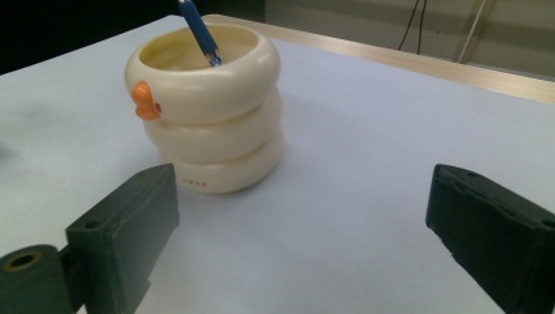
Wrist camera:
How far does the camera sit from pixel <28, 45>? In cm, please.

Maybe 63.4 centimeters.

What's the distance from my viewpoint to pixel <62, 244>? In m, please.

0.192 meters or so.

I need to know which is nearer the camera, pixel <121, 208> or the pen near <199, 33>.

Closer: pixel <121, 208>

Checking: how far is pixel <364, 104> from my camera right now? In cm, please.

The camera is 29.8 centimeters from pixel <364, 104>.

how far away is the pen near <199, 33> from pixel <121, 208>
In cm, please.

Roughly 15.9 centimeters.

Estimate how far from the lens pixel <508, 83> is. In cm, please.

Around 35.6 centimeters.

